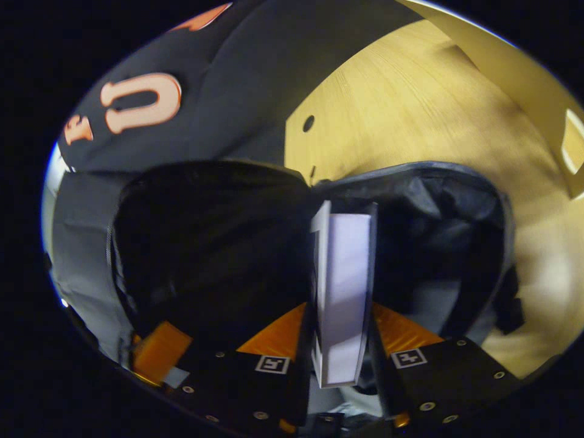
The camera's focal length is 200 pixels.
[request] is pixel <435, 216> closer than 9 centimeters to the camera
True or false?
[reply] False
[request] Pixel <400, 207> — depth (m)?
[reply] That's 0.185 meters.
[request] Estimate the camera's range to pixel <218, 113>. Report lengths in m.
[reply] 0.506 meters, roughly.
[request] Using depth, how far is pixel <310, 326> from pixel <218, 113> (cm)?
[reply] Close to 65.4 centimeters.
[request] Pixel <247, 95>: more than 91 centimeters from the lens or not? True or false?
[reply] False
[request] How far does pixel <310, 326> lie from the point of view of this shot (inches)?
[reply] It's 4.2 inches away.
